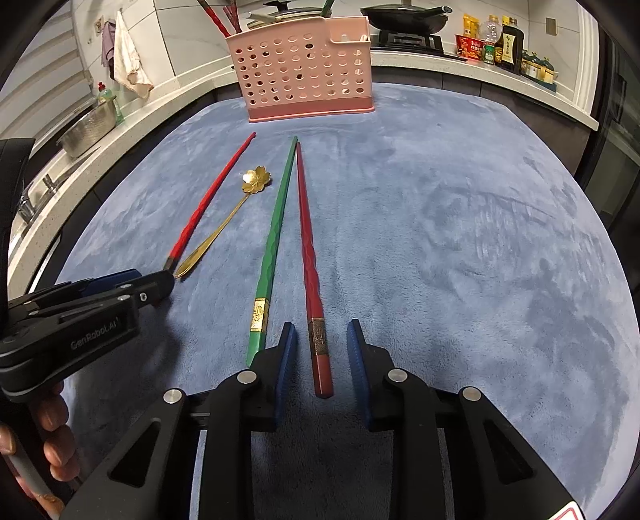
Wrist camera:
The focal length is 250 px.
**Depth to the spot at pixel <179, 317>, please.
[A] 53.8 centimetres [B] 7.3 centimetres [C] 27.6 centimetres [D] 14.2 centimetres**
D

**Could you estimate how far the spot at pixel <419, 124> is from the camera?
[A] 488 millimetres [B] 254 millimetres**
B

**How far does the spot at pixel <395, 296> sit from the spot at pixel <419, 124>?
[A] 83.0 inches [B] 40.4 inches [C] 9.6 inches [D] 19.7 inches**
C

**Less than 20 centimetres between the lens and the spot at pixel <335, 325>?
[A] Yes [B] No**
A

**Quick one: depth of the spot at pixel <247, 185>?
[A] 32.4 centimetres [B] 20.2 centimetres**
B

